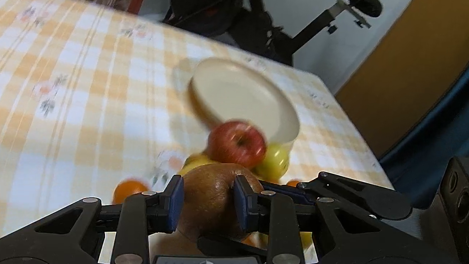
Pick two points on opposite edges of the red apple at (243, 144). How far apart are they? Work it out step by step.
True size: about 6.8 cm
Edge pixels: (209, 136), (266, 150)
Apparent size = sqrt((266 - 209)^2 + (150 - 136)^2) = 59 px
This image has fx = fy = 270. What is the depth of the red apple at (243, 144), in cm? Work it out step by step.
Distance = focal length * true size / apparent size = 270 * 6.8 / 59 = 31.1 cm
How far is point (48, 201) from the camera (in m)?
0.198
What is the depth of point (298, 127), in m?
0.416
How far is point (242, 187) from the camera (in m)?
0.131
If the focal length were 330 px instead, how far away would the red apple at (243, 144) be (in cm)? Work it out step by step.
Distance = focal length * true size / apparent size = 330 * 6.8 / 59 = 38.0 cm
